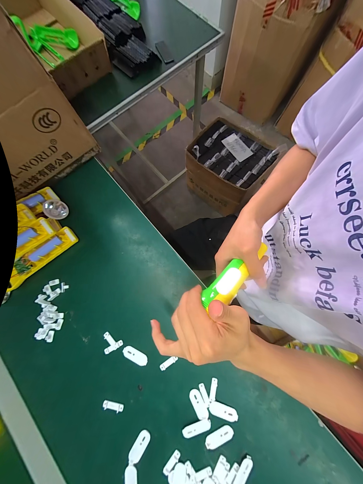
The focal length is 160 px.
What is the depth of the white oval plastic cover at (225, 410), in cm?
27.3
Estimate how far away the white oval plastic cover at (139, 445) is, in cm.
26.6
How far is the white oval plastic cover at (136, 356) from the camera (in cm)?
29.9
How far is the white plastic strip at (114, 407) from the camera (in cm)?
28.1
